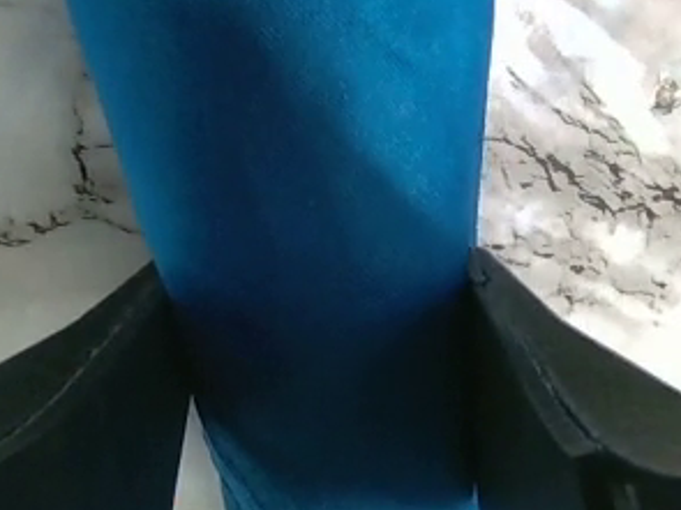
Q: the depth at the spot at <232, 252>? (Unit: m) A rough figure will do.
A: Looks like 0.12 metres.
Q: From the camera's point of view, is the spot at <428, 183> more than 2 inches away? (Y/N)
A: Y
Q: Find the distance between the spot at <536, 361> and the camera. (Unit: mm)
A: Somewhere near 94 millimetres.
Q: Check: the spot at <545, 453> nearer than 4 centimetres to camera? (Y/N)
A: N
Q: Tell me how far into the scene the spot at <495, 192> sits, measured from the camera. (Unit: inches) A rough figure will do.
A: I'd say 7 inches.
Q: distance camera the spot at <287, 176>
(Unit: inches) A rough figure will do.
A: Estimated at 5 inches.
